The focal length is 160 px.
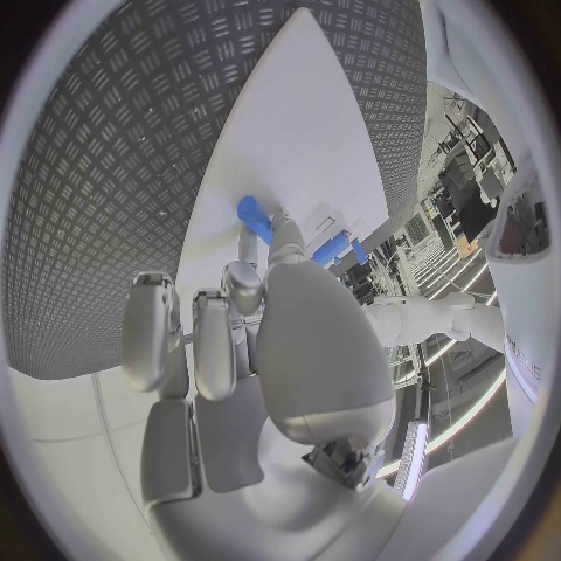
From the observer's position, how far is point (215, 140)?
0.210 feet

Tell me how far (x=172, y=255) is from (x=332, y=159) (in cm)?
13.9

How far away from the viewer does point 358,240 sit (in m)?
0.312

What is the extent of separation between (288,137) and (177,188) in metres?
0.067

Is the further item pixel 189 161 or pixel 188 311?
pixel 188 311

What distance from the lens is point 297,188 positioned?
0.369ft

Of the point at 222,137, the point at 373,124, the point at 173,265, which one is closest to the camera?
the point at 222,137

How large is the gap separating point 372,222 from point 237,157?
0.948ft

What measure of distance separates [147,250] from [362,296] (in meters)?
2.050

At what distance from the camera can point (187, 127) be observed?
52 millimetres

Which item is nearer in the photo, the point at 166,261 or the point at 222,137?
the point at 222,137

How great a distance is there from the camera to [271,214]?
12.4cm

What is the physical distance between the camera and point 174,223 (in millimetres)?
91

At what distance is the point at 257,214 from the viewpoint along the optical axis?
10.4 cm

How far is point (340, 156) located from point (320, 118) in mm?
38

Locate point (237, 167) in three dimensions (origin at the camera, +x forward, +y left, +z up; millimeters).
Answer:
(79, 21, 50)

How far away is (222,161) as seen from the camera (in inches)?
2.83

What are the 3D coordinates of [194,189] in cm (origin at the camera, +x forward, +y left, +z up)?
(8.0, 4.7, 4.2)

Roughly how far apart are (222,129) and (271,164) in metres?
0.035

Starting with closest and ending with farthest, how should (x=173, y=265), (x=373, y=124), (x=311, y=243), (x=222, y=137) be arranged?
1. (x=222, y=137)
2. (x=373, y=124)
3. (x=173, y=265)
4. (x=311, y=243)

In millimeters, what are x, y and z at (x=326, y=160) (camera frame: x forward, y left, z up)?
(99, -38, 70)

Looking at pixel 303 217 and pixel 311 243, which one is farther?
pixel 311 243

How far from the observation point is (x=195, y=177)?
7.4 cm
